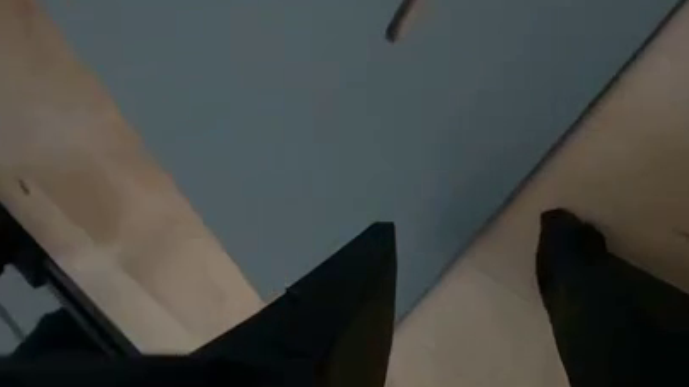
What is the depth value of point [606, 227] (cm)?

Estimated at 8.7 cm.

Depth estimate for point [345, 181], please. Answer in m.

Roughly 0.122 m from the viewpoint.

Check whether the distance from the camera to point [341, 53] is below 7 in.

yep

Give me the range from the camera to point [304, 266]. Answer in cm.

Around 13.8 cm.

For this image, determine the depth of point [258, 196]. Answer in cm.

Point [258, 196] sits about 14.2 cm away.

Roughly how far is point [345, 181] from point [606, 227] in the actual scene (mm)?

The distance is about 56 mm.

